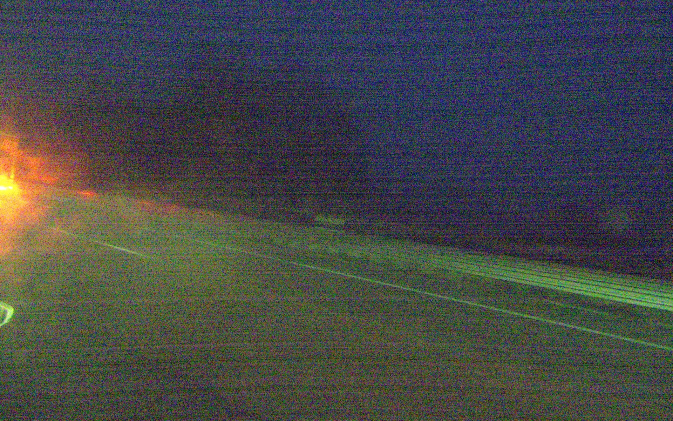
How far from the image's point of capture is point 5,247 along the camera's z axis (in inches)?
286

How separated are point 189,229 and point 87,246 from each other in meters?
10.7

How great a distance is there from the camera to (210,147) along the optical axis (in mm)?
41096

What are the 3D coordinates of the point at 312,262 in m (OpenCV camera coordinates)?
(-0.82, 1.33, 11.19)

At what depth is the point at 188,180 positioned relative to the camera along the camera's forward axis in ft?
137

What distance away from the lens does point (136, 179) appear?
37.7 meters

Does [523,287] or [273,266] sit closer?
[273,266]

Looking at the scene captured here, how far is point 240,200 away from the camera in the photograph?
80.9ft

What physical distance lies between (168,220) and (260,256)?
449 inches

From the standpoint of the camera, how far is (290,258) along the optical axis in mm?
11684

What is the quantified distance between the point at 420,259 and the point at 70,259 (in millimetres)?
9936

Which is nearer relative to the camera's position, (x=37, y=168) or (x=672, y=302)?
(x=672, y=302)

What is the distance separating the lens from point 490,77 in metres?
1.08

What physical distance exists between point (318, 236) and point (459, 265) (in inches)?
227

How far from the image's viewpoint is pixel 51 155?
2155 centimetres

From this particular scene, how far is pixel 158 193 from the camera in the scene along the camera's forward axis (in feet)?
102

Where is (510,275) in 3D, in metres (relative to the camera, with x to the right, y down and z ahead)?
(5.44, 1.68, 10.89)

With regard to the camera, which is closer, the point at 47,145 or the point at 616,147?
the point at 616,147

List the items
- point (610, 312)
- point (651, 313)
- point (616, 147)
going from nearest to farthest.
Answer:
point (616, 147), point (610, 312), point (651, 313)

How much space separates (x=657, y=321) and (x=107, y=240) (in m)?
15.2

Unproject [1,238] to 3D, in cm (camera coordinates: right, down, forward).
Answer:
(-825, 44, 849)

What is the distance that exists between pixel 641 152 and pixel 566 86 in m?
0.62

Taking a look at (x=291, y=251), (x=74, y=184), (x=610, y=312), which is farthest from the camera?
(x=74, y=184)
